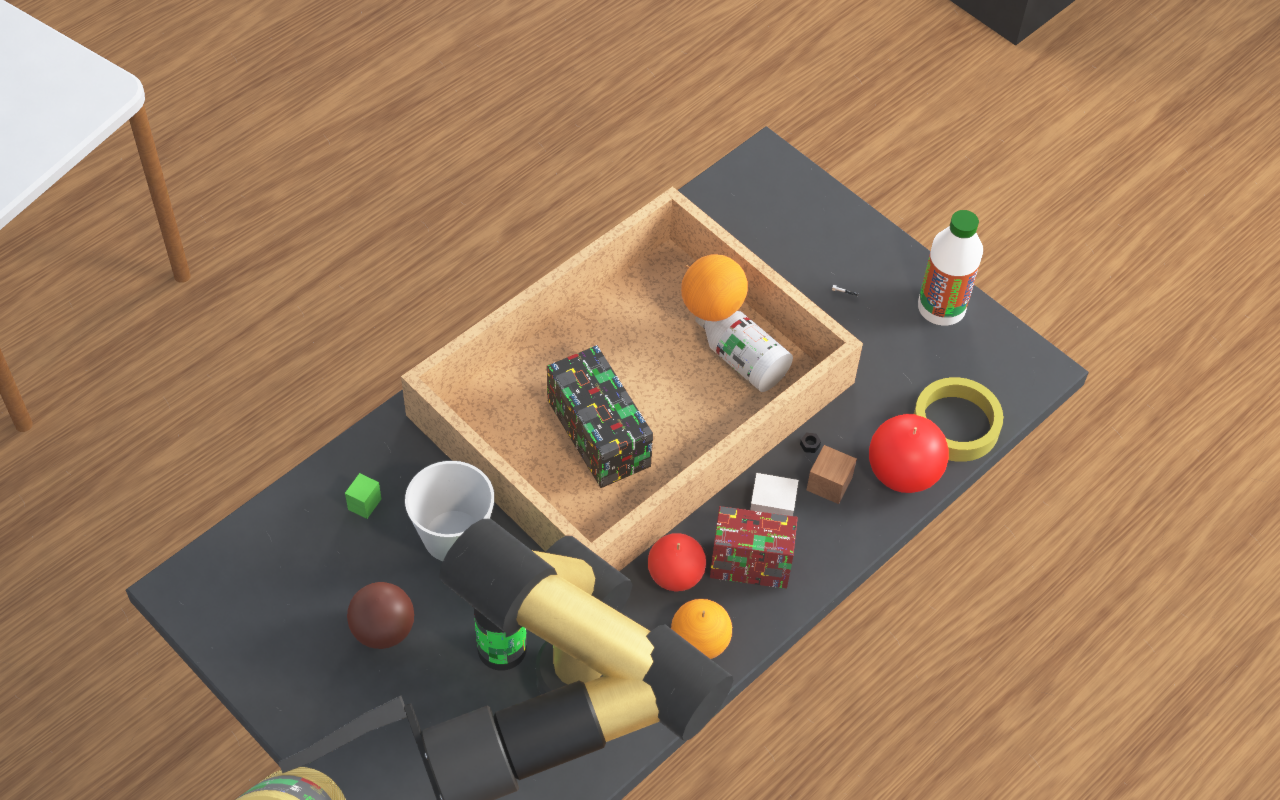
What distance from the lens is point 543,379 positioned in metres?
2.07

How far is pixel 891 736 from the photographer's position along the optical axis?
2.78 m

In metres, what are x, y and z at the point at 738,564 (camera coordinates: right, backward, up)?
(0.101, -1.905, -0.169)

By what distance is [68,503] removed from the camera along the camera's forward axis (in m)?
2.96

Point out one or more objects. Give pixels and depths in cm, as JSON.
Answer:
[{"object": "bottle", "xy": [748, 350], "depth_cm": 203.9}, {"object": "box", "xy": [599, 416], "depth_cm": 196.2}]

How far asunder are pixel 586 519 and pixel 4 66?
143.6 centimetres

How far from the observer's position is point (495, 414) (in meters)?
2.04

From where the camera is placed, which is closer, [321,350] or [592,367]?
[592,367]

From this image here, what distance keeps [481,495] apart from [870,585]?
113.8 centimetres

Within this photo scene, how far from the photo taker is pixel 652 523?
1919 millimetres

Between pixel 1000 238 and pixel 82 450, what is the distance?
1624mm

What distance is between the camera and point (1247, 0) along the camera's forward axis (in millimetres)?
3690

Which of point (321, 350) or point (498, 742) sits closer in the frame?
point (498, 742)

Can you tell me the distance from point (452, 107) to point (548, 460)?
5.245 feet

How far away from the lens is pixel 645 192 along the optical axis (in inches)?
132.37

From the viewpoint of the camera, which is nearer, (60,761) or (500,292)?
(60,761)

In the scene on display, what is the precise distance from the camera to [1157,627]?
2893 mm

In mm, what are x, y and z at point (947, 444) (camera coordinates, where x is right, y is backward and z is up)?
(327, -1975, -47)
